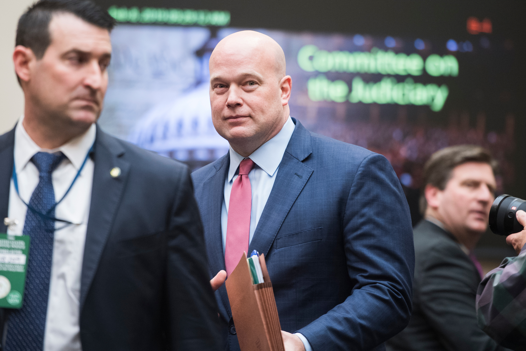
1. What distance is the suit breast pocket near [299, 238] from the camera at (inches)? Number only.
64.7
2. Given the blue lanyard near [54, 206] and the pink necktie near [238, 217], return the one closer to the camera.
blue lanyard
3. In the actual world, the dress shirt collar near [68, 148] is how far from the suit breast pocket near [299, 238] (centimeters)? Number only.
53.5
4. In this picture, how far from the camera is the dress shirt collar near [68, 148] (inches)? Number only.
53.7
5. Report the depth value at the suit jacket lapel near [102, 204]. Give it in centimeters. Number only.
132.1
